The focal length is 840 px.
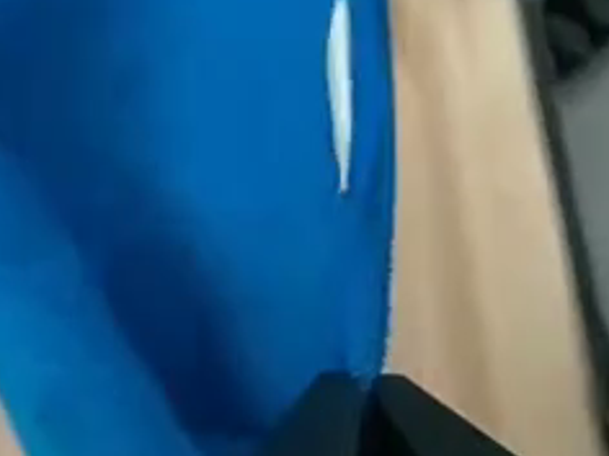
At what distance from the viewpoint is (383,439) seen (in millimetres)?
89

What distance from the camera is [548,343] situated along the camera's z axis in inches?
18.15

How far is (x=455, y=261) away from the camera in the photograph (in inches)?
18.05

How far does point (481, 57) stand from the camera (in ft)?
1.81

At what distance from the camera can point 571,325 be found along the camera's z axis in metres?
0.48

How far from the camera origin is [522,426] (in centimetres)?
42.5
